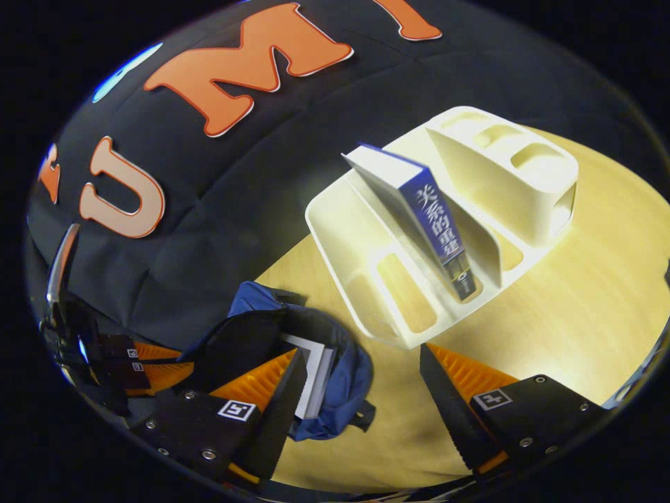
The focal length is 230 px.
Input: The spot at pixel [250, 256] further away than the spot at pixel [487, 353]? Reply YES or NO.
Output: YES
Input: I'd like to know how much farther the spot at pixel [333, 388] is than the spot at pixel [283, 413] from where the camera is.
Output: 20.4 centimeters
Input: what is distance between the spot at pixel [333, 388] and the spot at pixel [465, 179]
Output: 42.8 centimeters
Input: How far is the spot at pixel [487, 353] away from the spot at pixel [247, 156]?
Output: 57.9 centimeters
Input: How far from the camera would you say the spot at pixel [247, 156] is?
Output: 41.6 centimeters
